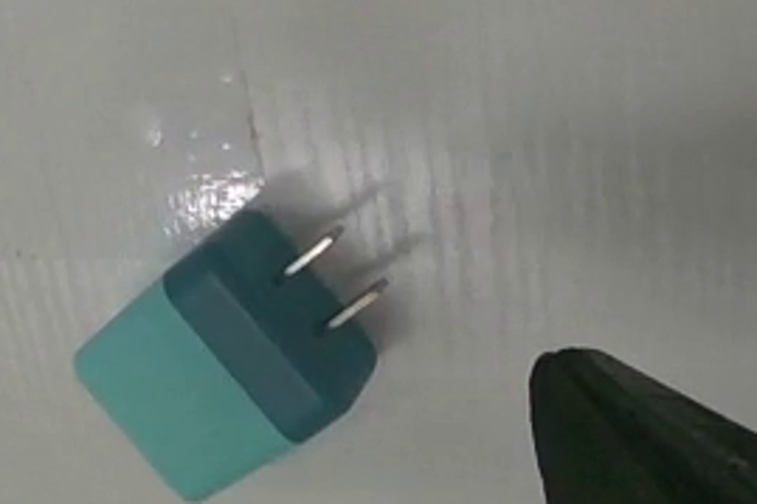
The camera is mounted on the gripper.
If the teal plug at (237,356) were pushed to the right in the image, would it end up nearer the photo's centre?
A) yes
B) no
A
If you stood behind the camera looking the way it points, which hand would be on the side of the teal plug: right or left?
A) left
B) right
A
